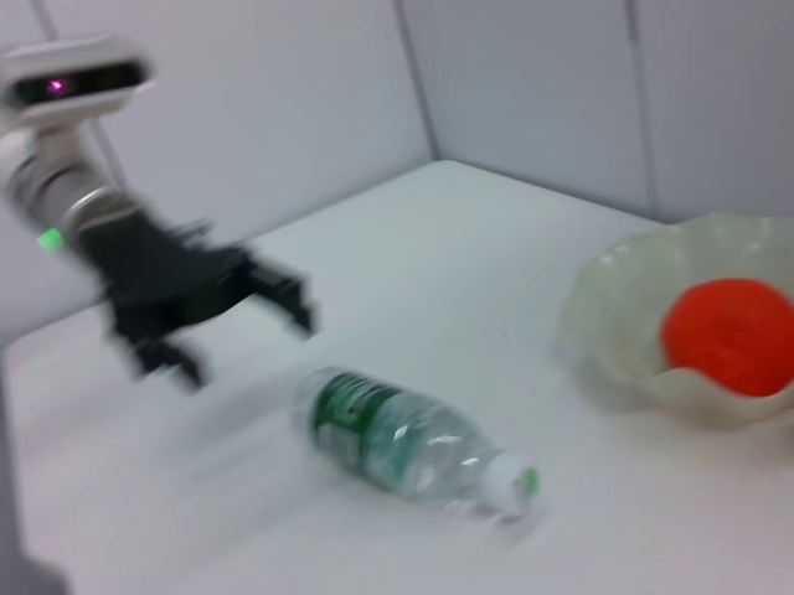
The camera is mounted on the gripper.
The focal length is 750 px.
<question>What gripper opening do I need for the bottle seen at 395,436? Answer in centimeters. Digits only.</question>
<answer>6.2</answer>
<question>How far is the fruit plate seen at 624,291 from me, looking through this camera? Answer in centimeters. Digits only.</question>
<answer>56.4</answer>
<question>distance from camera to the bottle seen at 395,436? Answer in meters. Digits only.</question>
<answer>0.451</answer>
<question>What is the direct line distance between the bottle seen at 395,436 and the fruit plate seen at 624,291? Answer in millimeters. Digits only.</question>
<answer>223</answer>
